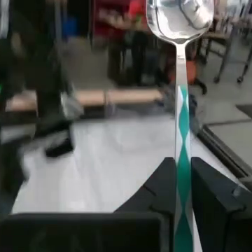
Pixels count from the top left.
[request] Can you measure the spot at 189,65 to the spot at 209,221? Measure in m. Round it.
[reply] 3.24
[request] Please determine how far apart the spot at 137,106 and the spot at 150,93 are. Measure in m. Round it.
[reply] 0.12
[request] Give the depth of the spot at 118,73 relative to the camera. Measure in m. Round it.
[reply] 2.94
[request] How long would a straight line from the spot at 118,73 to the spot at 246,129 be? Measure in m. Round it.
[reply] 1.71
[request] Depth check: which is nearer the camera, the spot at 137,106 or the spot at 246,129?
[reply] spot at 137,106
